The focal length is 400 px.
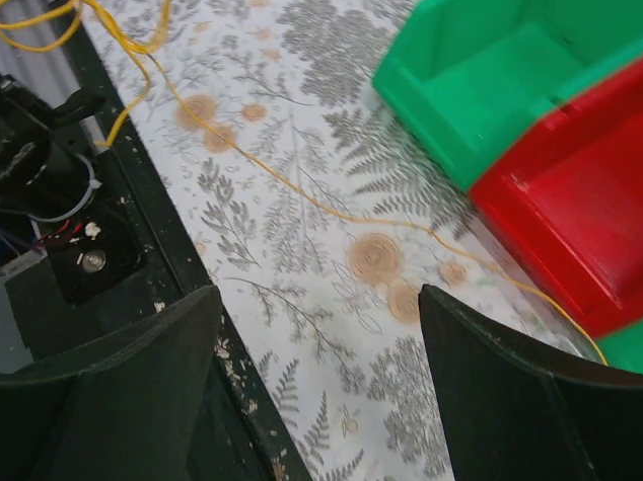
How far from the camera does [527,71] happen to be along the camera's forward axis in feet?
1.10

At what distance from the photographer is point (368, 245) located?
30.0 cm

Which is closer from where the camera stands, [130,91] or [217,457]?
[217,457]

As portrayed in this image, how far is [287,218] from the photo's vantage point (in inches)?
12.45

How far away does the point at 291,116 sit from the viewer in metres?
0.35

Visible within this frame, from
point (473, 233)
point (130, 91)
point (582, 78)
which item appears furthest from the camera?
point (130, 91)

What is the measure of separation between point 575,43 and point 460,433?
0.35m

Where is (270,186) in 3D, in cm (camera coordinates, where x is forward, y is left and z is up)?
(32.8, 4.2, 4.4)

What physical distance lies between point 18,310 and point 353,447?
0.927 feet

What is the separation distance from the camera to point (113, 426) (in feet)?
0.25

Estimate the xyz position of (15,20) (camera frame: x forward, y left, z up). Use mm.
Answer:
(453, 348, 250)

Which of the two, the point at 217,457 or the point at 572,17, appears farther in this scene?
the point at 572,17

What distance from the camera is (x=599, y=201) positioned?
28.7 cm

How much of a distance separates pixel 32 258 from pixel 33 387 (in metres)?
0.35

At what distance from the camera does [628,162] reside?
29.4cm

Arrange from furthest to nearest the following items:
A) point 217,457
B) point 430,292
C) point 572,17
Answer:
1. point 572,17
2. point 217,457
3. point 430,292

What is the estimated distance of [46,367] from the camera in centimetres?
7.3

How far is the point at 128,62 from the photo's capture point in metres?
0.40

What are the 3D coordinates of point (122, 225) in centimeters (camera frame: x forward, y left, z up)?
(32.8, 16.5, 1.3)

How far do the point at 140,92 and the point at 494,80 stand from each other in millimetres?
325

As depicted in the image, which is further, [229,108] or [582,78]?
[229,108]

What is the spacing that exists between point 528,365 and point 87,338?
12.50 inches

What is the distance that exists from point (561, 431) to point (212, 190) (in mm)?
310
